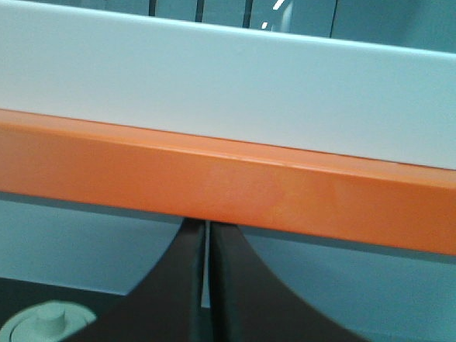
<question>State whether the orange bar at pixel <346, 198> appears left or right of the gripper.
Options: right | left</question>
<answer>right</answer>
